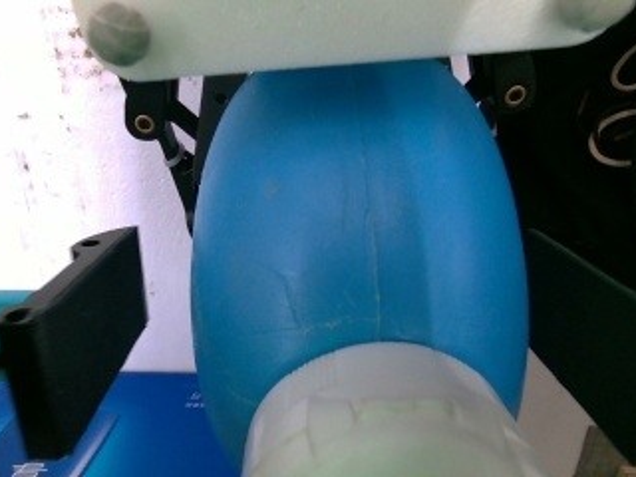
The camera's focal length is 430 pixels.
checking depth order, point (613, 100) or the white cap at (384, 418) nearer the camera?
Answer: The nearer one is the white cap at (384, 418).
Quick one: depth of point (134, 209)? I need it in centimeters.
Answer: It's about 27.7 cm away.
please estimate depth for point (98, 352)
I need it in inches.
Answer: It's about 3.2 in away.
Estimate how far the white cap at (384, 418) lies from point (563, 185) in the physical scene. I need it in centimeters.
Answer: Roughly 38.4 cm.
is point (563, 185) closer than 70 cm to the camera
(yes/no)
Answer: Yes.
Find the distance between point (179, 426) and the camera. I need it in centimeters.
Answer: About 26.1 cm from the camera.
